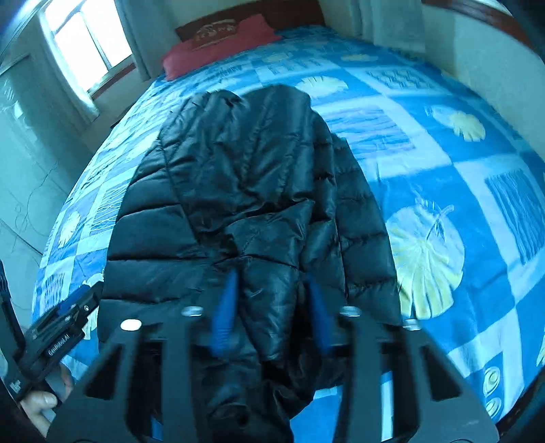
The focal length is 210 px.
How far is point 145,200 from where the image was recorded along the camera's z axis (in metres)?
0.15

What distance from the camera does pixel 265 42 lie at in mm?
940

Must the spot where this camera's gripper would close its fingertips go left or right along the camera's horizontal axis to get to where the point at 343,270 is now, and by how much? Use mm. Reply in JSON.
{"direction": "right", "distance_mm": 47}

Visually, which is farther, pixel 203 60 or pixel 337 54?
pixel 203 60

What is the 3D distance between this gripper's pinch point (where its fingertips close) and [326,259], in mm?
36

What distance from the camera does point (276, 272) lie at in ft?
0.36

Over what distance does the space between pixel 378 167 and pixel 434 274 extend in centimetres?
15.4

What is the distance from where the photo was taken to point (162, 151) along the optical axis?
6.52 inches

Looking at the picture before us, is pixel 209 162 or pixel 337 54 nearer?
pixel 209 162

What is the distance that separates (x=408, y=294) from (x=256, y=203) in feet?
0.53

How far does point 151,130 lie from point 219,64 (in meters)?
0.63

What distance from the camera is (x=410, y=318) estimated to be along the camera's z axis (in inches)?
5.69

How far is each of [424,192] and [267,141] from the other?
203 mm

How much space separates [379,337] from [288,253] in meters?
0.07

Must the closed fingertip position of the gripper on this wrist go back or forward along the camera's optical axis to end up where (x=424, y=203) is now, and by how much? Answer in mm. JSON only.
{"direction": "forward", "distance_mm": 71}

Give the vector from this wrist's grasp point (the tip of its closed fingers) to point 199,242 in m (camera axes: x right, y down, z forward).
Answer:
(-0.053, -0.021, 0.010)

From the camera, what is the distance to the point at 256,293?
105 millimetres

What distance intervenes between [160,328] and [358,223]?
0.475 feet

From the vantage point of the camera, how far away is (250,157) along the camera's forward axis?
14.7 centimetres

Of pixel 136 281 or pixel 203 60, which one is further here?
pixel 203 60

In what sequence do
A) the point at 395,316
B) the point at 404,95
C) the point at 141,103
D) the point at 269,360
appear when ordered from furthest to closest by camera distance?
the point at 141,103 > the point at 404,95 > the point at 395,316 > the point at 269,360

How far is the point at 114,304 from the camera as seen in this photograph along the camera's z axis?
0.383ft

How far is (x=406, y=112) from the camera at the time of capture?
29.6 centimetres

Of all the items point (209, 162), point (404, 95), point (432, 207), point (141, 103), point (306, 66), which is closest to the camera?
point (209, 162)

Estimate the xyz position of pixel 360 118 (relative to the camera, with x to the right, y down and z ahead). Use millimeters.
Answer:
(152, -177, 313)

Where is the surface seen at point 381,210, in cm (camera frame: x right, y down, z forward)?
(12.2, -1.0, 21.3)

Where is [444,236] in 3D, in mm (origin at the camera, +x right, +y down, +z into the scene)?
(189, 19, 174)
